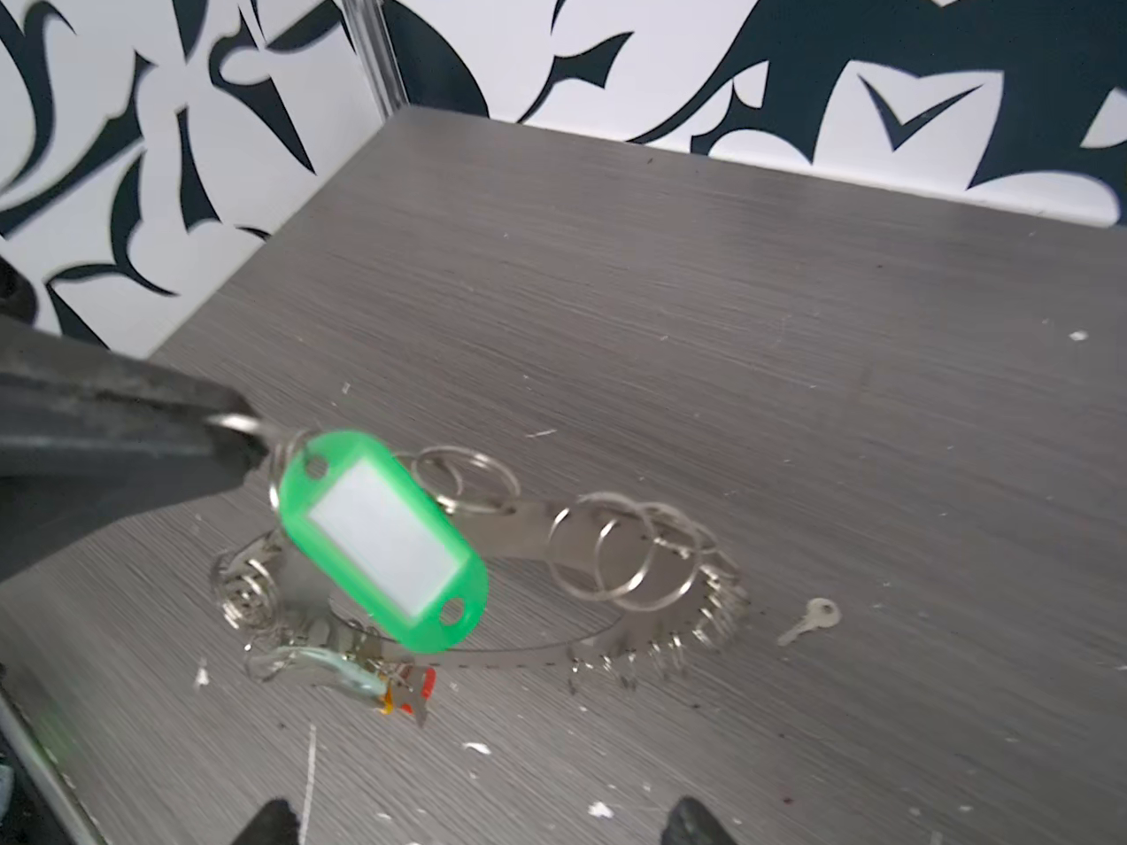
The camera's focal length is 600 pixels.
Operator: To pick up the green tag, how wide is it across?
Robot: 0.9 inches
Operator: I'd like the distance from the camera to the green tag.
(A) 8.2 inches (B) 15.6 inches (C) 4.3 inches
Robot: (C) 4.3 inches
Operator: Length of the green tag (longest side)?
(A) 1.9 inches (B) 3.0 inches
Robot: (A) 1.9 inches
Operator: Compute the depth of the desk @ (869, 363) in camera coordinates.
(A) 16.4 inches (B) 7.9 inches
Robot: (A) 16.4 inches
